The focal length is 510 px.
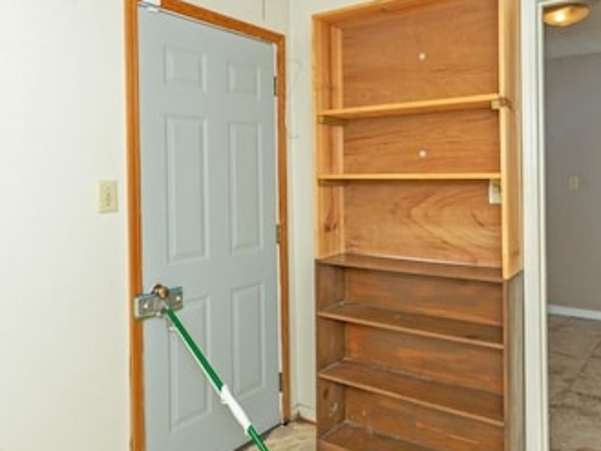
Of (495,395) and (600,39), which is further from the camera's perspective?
(600,39)

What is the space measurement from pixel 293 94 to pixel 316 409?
1.58 metres

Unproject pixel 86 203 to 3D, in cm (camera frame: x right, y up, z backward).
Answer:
(-76, 9, -193)

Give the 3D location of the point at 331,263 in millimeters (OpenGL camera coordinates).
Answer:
(154, -169, -2388)

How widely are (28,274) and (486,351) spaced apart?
1.76m

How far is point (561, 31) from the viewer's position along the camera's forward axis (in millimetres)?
3842

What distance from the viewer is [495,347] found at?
1.98 metres

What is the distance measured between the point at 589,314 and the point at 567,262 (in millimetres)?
500

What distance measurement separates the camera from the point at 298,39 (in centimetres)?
268

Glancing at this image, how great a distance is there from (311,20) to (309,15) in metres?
0.25

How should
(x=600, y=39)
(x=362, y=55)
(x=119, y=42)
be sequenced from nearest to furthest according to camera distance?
(x=119, y=42) < (x=362, y=55) < (x=600, y=39)

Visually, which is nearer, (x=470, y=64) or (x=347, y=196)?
(x=470, y=64)

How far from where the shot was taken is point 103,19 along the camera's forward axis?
1915mm

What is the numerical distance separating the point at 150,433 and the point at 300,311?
0.94 m

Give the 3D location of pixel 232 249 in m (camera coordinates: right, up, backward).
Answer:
(-0.31, -0.10, -2.48)

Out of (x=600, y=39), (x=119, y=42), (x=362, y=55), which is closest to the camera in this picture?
(x=119, y=42)

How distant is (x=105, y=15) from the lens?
1918mm

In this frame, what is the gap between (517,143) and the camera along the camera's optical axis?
1.99 meters

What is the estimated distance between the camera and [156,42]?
81.8 inches

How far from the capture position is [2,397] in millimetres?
1776

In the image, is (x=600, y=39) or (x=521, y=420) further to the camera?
(x=600, y=39)

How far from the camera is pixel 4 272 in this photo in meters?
1.74

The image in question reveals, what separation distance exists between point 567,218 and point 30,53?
445 centimetres
